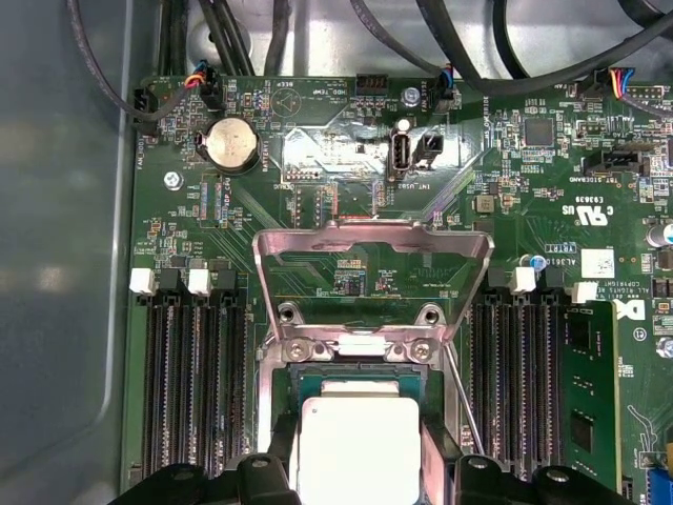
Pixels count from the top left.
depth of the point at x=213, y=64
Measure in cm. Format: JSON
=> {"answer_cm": 18.6}
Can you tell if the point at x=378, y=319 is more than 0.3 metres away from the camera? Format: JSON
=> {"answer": false}
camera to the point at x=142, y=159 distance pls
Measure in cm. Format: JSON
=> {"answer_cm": 16.8}
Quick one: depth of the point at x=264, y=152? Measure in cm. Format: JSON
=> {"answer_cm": 16.8}
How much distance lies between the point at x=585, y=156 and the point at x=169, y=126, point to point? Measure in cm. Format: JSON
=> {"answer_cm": 17.0}
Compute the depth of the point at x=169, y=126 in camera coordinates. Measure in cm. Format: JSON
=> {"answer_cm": 16.9}
